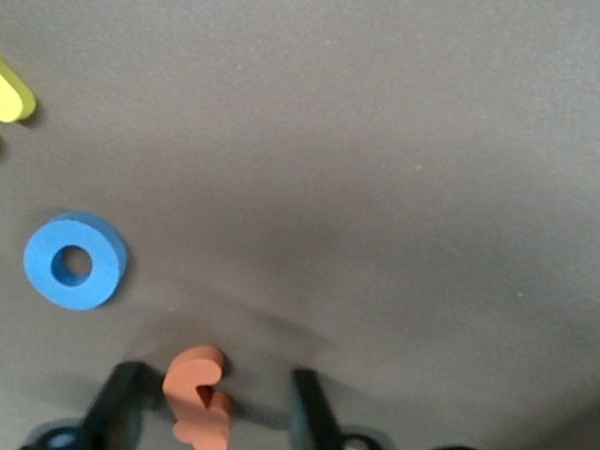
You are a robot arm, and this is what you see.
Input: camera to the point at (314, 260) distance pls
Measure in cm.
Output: That's 14.5 centimeters.
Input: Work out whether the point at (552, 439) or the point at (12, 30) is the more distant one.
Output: The point at (552, 439) sits farther back.
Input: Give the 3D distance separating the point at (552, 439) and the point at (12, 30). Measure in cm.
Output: It's about 18.1 centimeters.
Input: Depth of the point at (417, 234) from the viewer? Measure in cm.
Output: Its depth is about 14.4 centimeters.
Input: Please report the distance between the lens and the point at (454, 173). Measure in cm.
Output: 13.9 centimeters or so.
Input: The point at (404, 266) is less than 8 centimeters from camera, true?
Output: nope
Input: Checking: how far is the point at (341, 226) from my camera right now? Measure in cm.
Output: It's roughly 14.3 centimeters from the lens.
